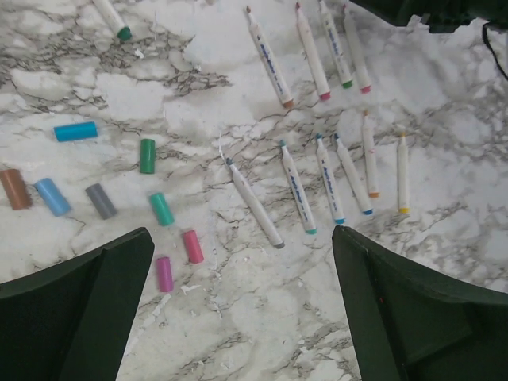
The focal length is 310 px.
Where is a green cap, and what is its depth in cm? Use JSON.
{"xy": [159, 205], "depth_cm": 28.2}
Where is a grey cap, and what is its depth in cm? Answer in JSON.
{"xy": [103, 204], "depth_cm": 26.3}
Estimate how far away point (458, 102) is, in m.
0.497
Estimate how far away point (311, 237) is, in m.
0.366
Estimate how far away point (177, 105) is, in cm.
29.7
